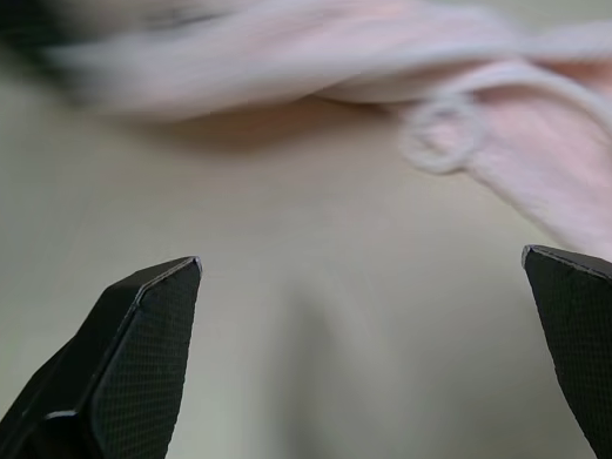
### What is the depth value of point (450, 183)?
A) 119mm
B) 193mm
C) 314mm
B) 193mm

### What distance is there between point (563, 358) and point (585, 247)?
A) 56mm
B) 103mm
B) 103mm

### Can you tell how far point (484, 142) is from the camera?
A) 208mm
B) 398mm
A) 208mm

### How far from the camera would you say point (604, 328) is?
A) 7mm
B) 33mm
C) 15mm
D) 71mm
D) 71mm

